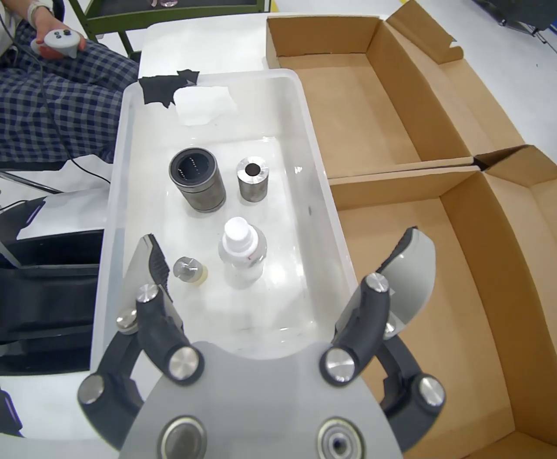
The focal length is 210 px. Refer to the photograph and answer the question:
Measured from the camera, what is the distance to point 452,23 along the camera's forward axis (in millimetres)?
1741

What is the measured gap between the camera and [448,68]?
0.42m

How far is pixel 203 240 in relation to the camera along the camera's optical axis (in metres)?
0.27

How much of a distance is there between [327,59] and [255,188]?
33.2cm

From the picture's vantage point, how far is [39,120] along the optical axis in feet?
1.25

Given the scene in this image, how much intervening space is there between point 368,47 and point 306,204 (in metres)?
0.39

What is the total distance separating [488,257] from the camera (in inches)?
9.23

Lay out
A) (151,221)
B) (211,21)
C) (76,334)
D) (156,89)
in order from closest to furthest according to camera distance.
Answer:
1. (156,89)
2. (151,221)
3. (211,21)
4. (76,334)

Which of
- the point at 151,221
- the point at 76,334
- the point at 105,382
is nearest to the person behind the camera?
the point at 105,382

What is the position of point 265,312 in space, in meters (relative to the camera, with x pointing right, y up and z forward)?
(-0.004, -0.108, 0.245)

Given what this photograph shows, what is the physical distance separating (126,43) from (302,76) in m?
1.21

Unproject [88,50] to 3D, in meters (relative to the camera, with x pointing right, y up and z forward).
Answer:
(-0.409, 0.391, 0.437)

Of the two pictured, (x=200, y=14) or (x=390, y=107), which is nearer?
(x=390, y=107)

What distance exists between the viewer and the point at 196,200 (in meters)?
0.25

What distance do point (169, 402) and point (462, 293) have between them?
1.128ft

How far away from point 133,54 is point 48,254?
1.13 meters

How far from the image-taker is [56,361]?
42.8 centimetres

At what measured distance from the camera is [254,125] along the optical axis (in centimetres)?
30.8

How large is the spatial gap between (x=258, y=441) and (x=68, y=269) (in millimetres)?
702

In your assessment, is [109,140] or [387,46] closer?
[387,46]

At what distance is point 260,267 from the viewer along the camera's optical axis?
0.26 meters

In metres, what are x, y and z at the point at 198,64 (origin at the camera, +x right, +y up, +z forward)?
(-0.133, 0.297, 0.384)

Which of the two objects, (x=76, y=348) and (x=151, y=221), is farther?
(x=76, y=348)
